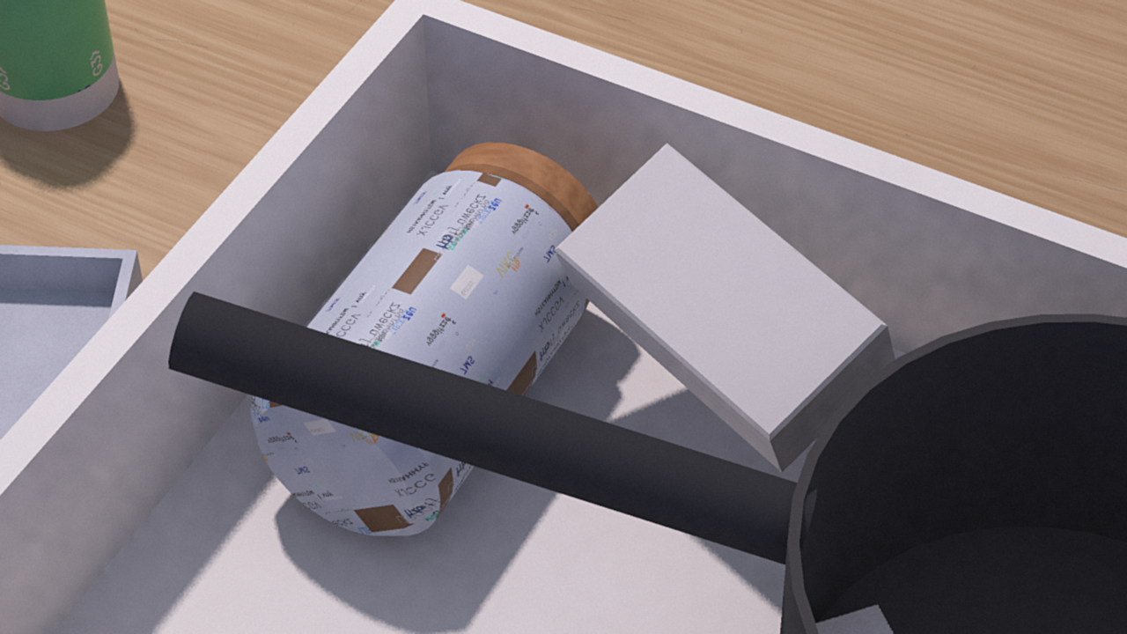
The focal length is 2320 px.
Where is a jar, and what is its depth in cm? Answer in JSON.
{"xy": [444, 311], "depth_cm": 68.6}
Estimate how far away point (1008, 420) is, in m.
0.671
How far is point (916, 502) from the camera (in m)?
0.686
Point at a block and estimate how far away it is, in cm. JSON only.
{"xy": [725, 305], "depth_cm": 67.8}
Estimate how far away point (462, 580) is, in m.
0.699
